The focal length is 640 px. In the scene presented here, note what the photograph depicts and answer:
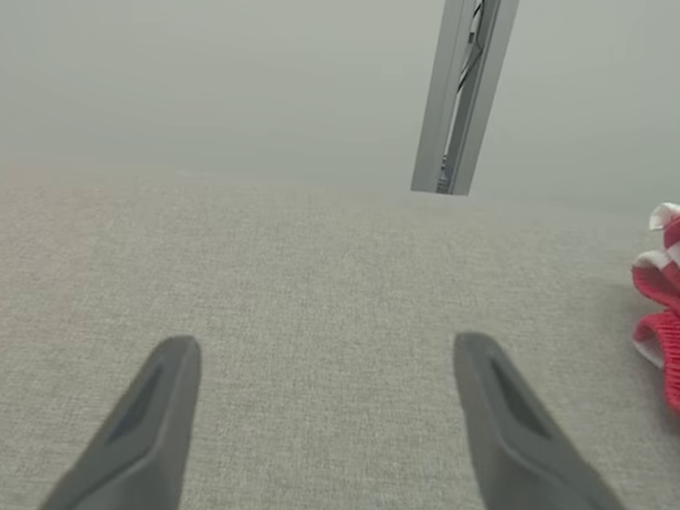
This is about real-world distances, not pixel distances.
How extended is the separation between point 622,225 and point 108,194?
1.131 feet

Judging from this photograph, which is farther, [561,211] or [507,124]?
[507,124]

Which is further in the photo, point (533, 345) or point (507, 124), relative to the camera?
point (507, 124)

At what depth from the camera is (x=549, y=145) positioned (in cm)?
74.1

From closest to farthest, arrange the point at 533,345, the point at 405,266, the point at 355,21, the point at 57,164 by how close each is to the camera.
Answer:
the point at 533,345 < the point at 405,266 < the point at 57,164 < the point at 355,21

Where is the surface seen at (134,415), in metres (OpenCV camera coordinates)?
(-0.027, 0.022, 0.086)

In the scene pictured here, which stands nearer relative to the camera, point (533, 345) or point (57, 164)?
point (533, 345)

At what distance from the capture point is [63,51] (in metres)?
0.675

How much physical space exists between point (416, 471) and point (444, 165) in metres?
0.576

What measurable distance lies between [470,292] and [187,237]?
158 millimetres

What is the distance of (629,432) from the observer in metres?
0.254

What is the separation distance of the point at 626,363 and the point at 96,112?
0.616 meters

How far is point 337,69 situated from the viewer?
689 mm

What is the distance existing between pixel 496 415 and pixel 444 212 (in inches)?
13.80

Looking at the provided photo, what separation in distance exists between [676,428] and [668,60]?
549 millimetres

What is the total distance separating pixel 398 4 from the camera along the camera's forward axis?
65.5 centimetres

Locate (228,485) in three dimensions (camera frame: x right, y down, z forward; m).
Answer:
(-0.038, 0.078, 0.216)

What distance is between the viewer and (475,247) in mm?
384

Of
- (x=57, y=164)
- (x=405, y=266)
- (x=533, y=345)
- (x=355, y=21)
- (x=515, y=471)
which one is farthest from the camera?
(x=355, y=21)

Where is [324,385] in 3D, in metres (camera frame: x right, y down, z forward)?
(-0.006, 0.054, 0.262)

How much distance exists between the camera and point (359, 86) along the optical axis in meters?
0.699

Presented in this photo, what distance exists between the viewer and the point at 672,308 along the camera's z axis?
0.284 m

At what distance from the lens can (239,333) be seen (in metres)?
0.286
